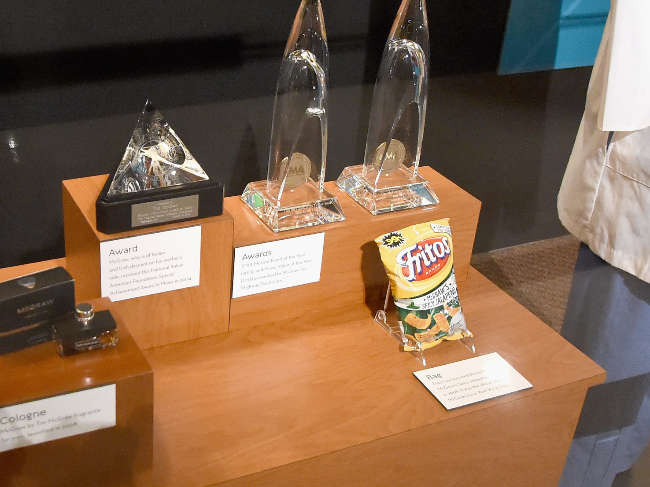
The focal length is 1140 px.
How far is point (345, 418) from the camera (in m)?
1.492
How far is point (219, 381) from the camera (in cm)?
155.2
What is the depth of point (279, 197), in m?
1.622
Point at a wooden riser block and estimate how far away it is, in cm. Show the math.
Pixel: (349, 254)
Edge pixels: (231, 300), (478, 209)
Apparent span = sqrt((478 - 231)^2 + (300 - 209)^2) = 263 px
True span: about 38.7 cm
Distance = focal length * true span / apparent span = 1140 * 38.7 / 263 = 167.7 cm
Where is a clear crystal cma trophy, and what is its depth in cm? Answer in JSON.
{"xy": [299, 130], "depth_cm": 160.3}
